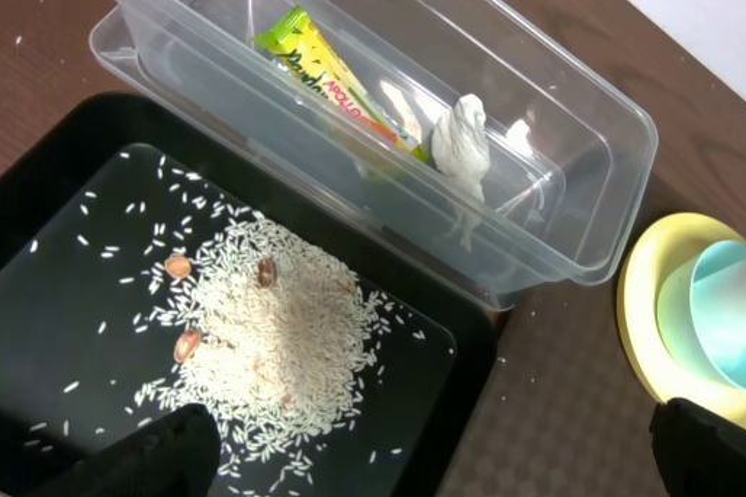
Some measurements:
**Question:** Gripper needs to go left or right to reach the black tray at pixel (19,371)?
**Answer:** Left

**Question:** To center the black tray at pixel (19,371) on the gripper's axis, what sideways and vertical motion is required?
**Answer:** 210 millimetres left, then 83 millimetres down

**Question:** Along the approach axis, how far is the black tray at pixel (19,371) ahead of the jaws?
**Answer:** About 118 millimetres

